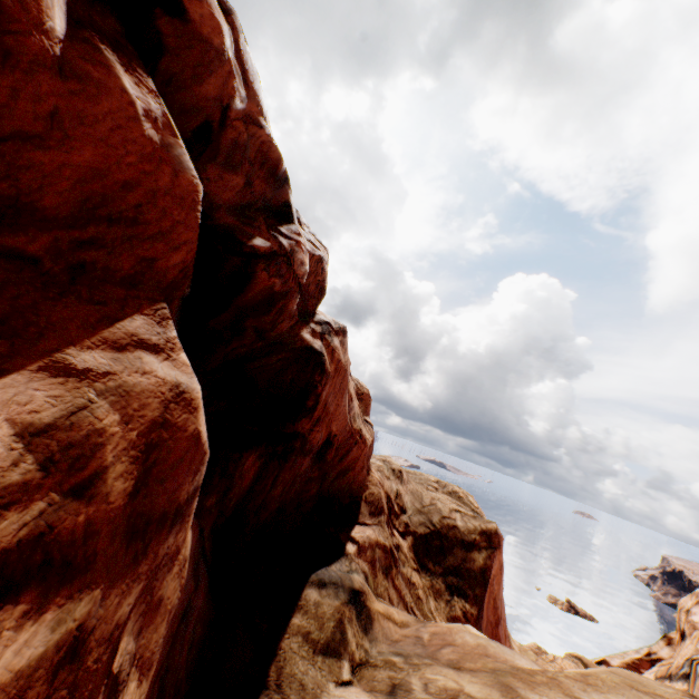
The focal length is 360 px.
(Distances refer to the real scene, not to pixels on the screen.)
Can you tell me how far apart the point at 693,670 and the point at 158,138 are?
34403mm

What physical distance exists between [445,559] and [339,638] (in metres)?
8.30

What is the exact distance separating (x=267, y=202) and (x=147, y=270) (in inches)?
193

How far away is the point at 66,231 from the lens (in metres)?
3.58

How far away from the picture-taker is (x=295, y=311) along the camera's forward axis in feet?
28.9

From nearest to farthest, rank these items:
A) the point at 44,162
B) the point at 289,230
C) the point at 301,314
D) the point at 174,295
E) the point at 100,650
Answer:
the point at 100,650
the point at 44,162
the point at 174,295
the point at 289,230
the point at 301,314

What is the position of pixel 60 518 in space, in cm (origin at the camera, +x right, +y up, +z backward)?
(-219, -129, -270)

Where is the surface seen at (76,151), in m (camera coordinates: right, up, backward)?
(-2.59, 1.88, -3.40)

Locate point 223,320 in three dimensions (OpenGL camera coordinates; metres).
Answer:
(-2.71, 0.62, -7.69)

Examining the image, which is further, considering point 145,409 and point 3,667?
point 145,409

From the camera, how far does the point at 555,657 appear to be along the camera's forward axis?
988 inches

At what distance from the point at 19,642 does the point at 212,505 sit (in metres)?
4.66

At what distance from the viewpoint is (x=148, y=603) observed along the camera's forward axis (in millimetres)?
3804

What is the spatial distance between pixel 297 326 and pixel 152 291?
4502 millimetres

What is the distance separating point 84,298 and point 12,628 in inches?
111

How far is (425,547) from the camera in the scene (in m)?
14.2

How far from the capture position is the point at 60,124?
10.6 ft

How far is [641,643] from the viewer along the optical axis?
257 ft

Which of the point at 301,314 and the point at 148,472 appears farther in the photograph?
the point at 301,314

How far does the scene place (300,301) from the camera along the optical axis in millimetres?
10045

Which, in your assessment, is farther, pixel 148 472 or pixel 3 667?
pixel 148 472

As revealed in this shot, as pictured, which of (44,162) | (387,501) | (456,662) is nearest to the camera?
(44,162)

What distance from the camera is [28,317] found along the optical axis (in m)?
3.20
